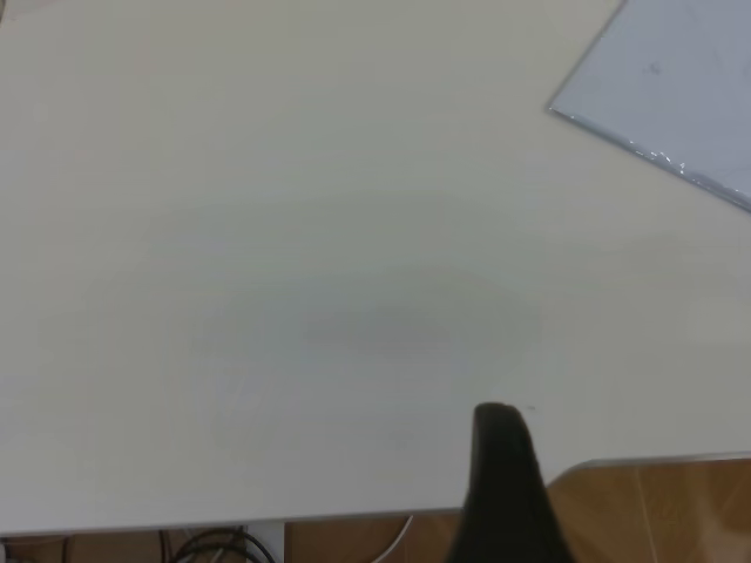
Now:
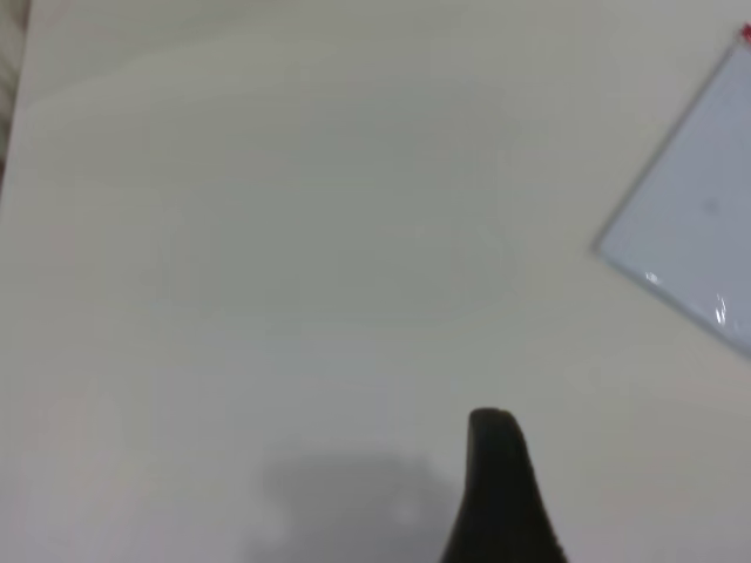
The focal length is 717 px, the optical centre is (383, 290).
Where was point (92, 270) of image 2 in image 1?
[62, 145]
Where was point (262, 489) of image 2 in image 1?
[230, 325]
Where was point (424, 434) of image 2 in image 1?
[391, 269]
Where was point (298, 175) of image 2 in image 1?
[262, 61]
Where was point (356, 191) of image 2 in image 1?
[317, 72]
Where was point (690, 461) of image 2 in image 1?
[651, 277]
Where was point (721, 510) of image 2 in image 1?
[687, 318]
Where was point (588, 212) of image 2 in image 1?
[535, 79]
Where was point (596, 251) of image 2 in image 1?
[548, 109]
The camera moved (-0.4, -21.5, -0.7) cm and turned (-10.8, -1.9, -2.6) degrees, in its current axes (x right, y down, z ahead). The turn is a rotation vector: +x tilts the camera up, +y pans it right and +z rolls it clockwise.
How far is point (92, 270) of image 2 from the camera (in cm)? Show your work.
In image 1: (62, 145)
Lens distortion: small
Without the rotation = (62, 145) rotated by (10.8, 1.9, 2.6) degrees = (82, -15)
Shift in y = -15 - 270 = -285 px
Pixels from centre = -15 - 290 = -305 px
Depth = (focal length * move down - pixels from centre * move ahead) / shift = (717 * (-21.5) - (-305) * (-0.7)) / (-285) = (-15415.5 - 213.5) / (-285) = -15629 / (-285) = 54.8 cm
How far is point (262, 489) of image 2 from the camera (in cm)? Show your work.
In image 1: (230, 325)
Lens distortion: small
Without the rotation = (230, 325) rotated by (10.8, 1.9, 2.6) degrees = (255, 183)
Shift in y = 183 - 489 = -306 px
Pixels from centre = 183 - 290 = -107 px
Depth = (focal length * move down - pixels from centre * move ahead) / shift = (717 * (-21.5) - (-107) * (-0.7)) / (-306) = (-15415.5 - 74.9) / (-306) = -15490.4 / (-306) = 50.6 cm
